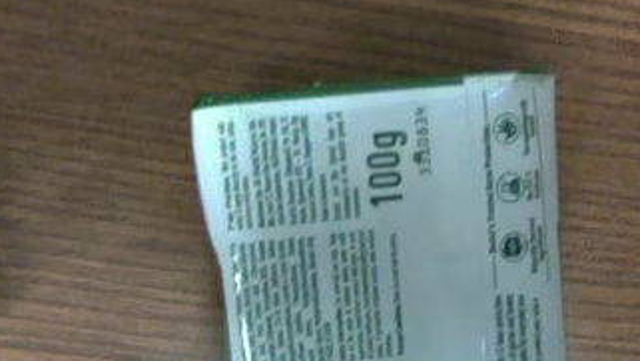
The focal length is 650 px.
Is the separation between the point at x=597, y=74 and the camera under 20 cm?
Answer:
Yep.
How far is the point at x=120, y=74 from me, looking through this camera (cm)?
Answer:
Roughly 11.9 cm.
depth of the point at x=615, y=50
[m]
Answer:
Roughly 0.129 m.
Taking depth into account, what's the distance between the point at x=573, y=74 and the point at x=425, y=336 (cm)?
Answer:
Roughly 6.4 cm.
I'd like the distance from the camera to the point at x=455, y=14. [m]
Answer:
Roughly 0.125 m.
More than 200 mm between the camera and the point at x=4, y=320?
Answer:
Nope.
